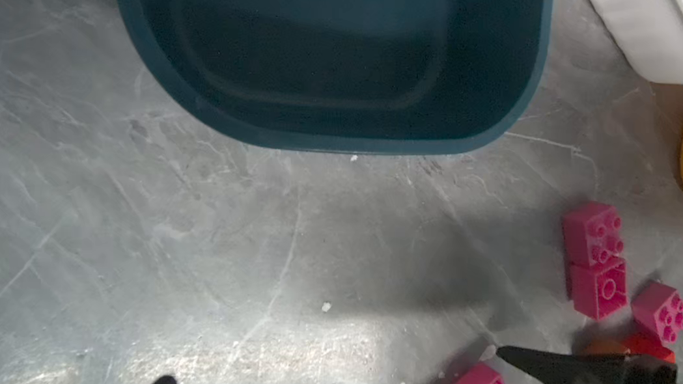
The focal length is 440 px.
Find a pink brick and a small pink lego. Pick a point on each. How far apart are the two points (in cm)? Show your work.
Pink brick: at (594, 222), depth ≈ 28.6 cm
Small pink lego: at (659, 306), depth ≈ 32.8 cm
Difference in the image plane ≈ 9.5 cm
Depth difference = 32.8 - 28.6 = 4.2 cm
Total distance = √(difference in the image plane² + depth difference²) = √(9.5² + 4.2²) = 10.4 cm
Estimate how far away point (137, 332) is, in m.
0.186
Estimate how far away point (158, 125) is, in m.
0.184
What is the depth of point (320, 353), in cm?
22.5
